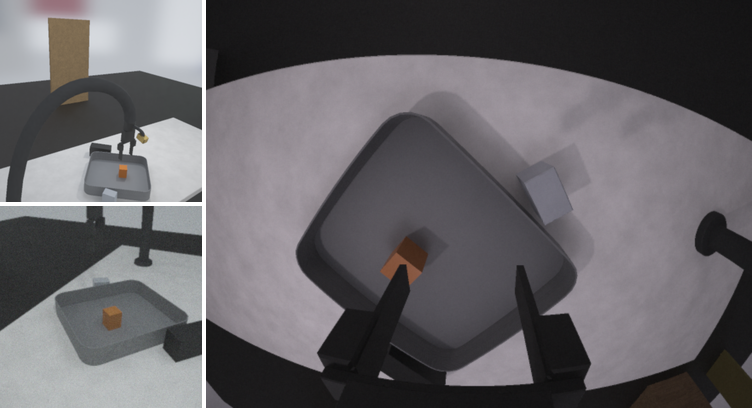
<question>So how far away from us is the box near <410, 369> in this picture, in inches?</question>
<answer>13.4 inches</answer>
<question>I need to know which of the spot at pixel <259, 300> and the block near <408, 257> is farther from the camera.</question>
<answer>The spot at pixel <259, 300></answer>
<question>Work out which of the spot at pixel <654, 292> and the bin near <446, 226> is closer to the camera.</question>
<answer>The bin near <446, 226></answer>
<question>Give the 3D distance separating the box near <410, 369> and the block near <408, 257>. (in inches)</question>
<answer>8.1 inches</answer>
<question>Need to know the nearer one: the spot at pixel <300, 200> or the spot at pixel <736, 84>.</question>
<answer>The spot at pixel <300, 200></answer>
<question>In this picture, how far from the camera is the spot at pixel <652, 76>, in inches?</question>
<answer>33.7 inches</answer>
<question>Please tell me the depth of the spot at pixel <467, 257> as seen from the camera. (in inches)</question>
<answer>13.8 inches</answer>
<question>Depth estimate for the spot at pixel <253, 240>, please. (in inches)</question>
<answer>13.5 inches</answer>
